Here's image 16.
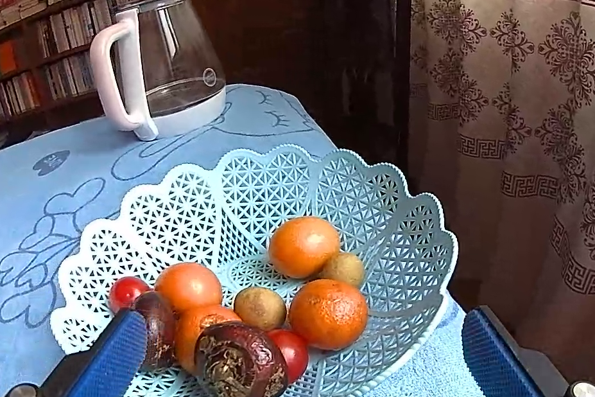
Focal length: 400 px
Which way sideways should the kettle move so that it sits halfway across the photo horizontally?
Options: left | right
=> right
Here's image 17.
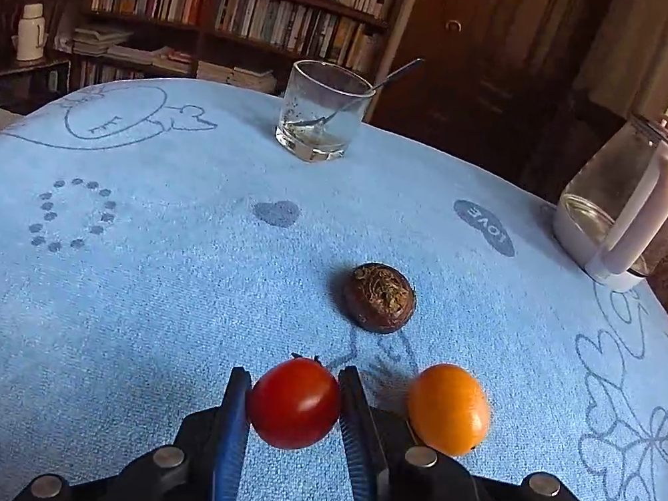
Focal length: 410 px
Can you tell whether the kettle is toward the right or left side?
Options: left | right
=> left
